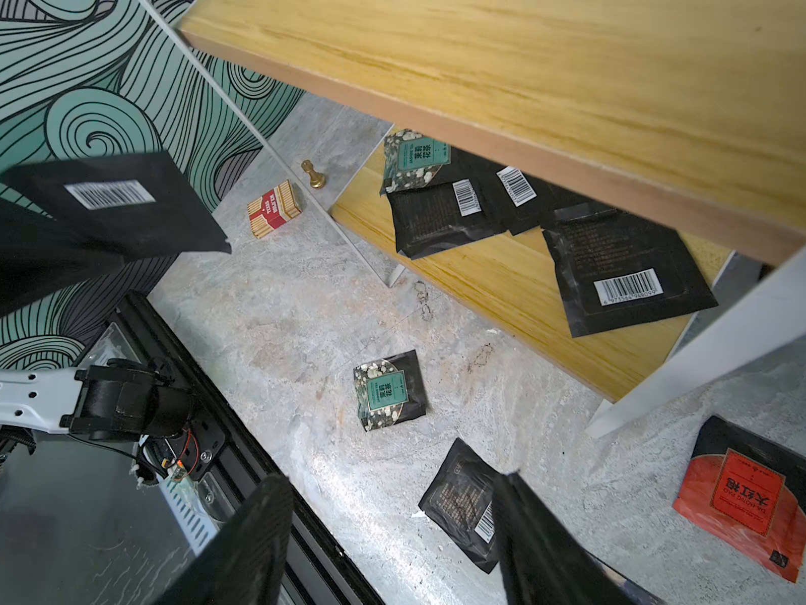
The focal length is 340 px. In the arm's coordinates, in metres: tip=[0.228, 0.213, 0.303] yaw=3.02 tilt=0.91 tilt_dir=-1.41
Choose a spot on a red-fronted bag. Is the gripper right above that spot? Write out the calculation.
Red-fronted bag: pixel (750, 486)
Where the gripper would land: (483, 463)
Error right in the image ≈ 0.212 m
Error up in the image ≈ -0.012 m
Image right, in the arm's axes = (cos(yaw), sin(yaw)) = (cos(3.02), sin(3.02)) = (-0.993, 0.121)
Image up, in the arm's axes = (-sin(yaw), cos(yaw)) = (-0.121, -0.993)
Move = error right · image right + error up · image up = 0.212 · (-0.993, 0.121) + (-0.012) · (-0.121, -0.993) = (-0.209, 0.038) m
New position = tip + move = (0.228, 0.213) + (-0.209, 0.038) = (0.019, 0.251) m
Length of the move = √((-0.209)² + 0.038²) = 0.212 m
Lined up (within 0.02 m)? 0.212 ≥ 0.02, so no
